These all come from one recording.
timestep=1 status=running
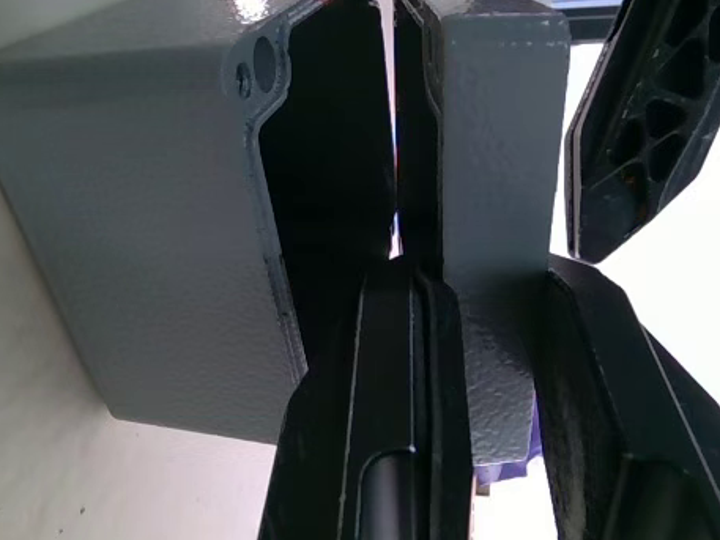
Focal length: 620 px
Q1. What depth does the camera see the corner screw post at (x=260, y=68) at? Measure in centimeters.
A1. about 7.7 cm

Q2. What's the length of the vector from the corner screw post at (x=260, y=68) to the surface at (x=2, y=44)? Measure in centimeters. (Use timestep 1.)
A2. about 3.8 cm

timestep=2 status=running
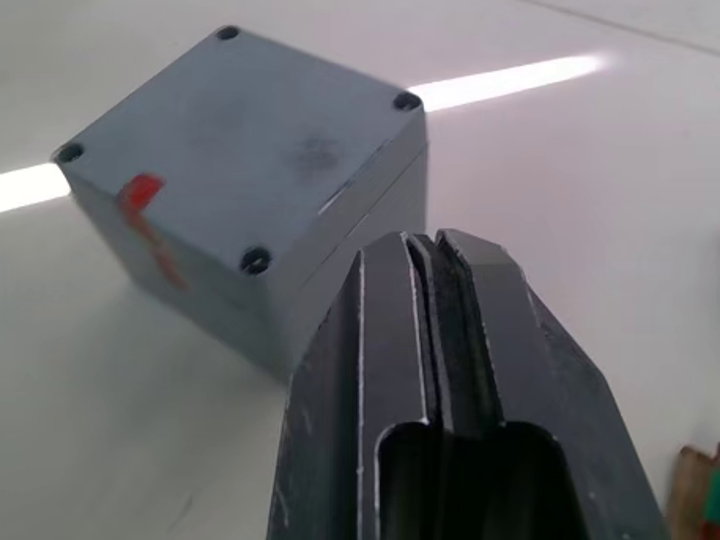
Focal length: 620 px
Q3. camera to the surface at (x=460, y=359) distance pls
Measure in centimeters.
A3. about 6.8 cm

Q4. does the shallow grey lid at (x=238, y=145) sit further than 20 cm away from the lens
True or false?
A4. false

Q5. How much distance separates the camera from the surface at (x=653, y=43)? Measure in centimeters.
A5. about 25.6 cm

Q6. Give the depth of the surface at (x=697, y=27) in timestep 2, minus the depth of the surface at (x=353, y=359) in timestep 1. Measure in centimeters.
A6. 18.6 cm

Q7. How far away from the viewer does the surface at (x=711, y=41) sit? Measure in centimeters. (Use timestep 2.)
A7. about 25.3 cm

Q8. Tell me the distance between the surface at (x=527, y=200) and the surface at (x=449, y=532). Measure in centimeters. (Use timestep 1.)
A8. about 4.1 cm

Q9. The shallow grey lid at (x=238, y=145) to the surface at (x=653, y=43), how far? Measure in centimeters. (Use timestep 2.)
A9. about 19.7 cm

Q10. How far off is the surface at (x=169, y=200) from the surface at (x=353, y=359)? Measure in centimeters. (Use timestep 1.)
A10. about 3.1 cm

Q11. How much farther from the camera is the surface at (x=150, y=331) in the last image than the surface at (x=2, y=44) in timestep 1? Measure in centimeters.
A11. 10.8 cm

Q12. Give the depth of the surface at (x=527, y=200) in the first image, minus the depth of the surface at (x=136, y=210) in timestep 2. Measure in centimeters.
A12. -6.7 cm

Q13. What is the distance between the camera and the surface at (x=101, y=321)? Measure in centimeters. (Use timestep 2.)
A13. about 19.5 cm

